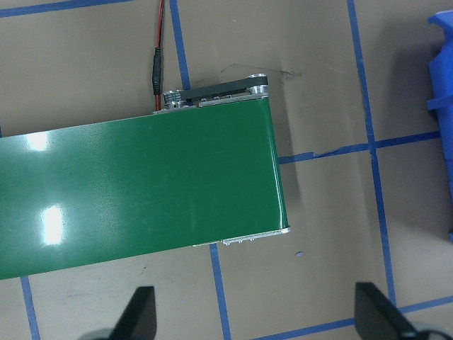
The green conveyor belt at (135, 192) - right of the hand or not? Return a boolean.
false
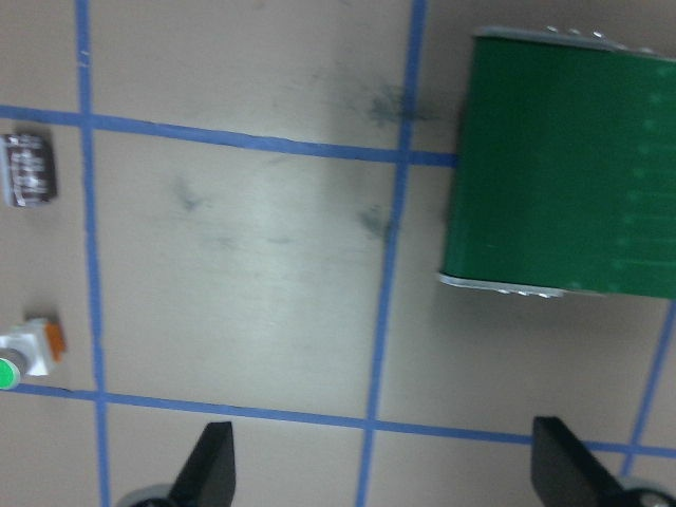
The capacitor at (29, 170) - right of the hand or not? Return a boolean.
false
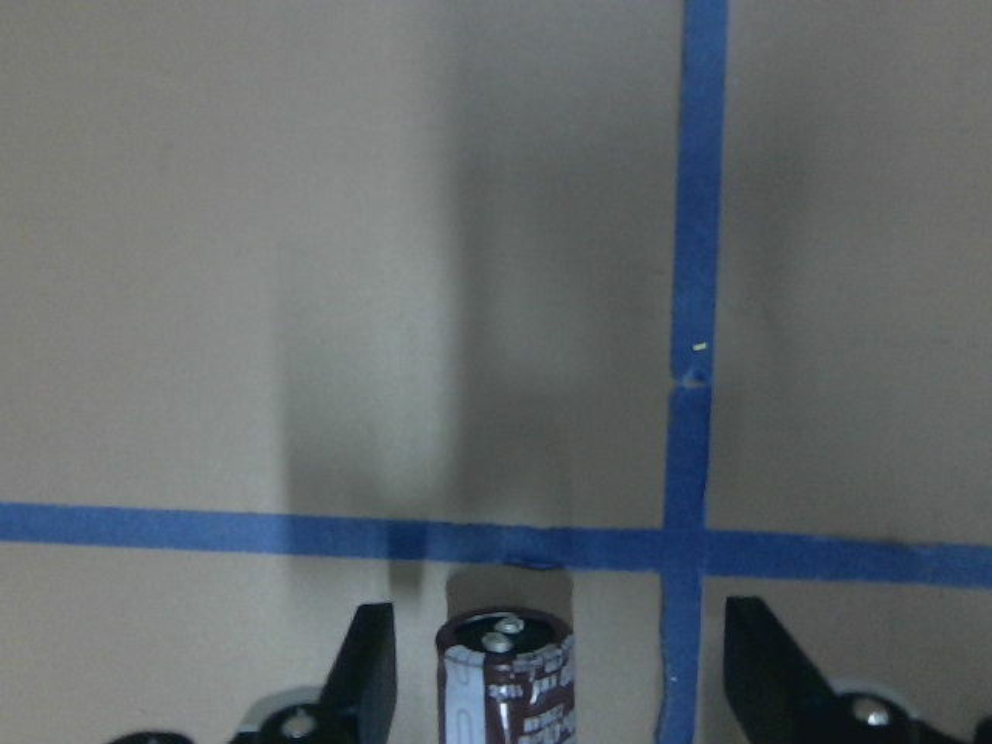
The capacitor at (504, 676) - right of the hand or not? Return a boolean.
false
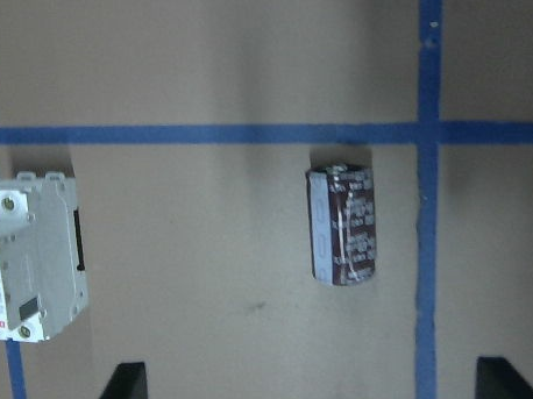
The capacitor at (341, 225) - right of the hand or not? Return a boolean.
true
